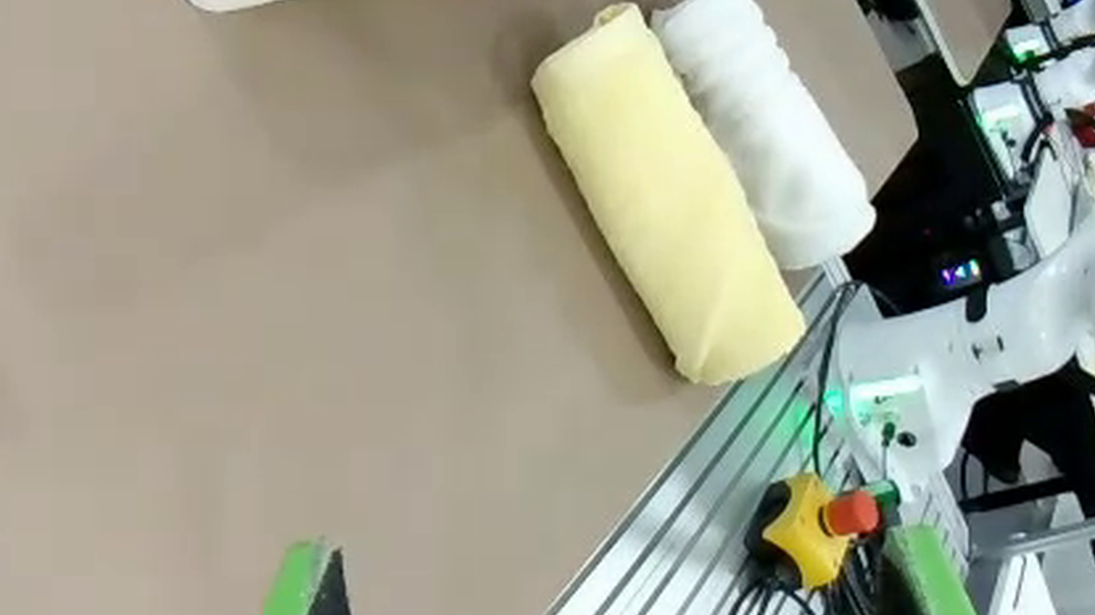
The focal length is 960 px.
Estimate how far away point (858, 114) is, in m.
0.95
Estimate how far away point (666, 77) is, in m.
0.52
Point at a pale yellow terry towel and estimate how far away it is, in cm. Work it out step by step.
Position in the image: (663, 194)
Opposite edges: (578, 37), (758, 368)
Apparent span = √((758 - 578)² + (368 - 37)²) = 377 px
Actual span ≈ 20.9 cm
Distance = focal length × actual span / apparent span = 960 × 20.9 / 377 = 53.2 cm
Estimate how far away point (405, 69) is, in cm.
47.3
